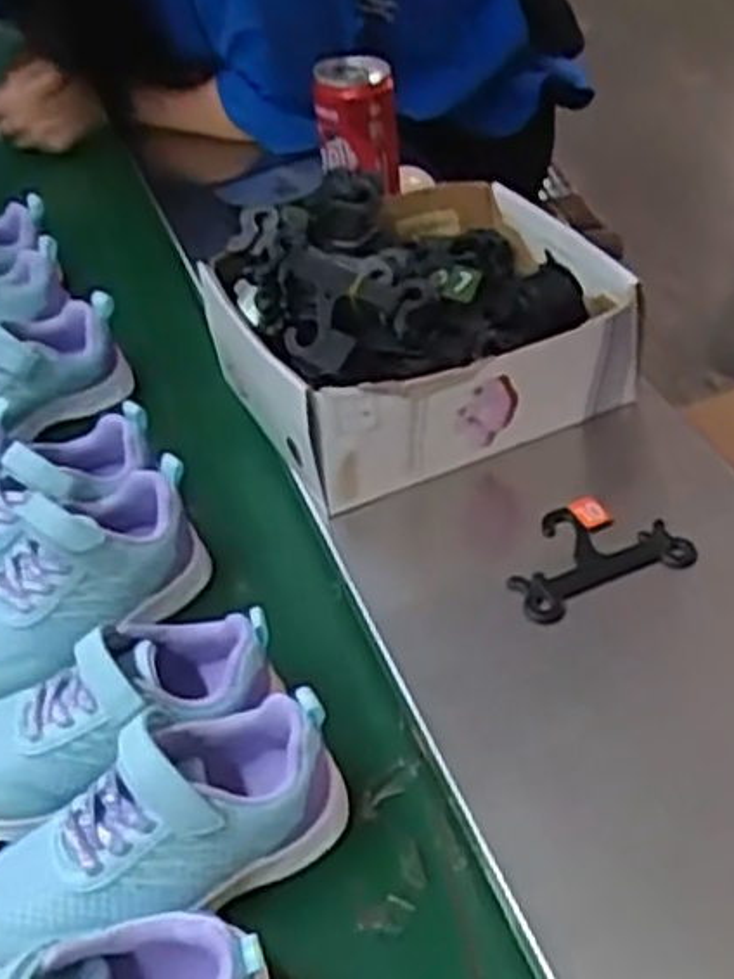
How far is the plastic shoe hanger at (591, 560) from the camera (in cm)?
64.1
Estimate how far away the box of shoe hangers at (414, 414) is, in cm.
73.7
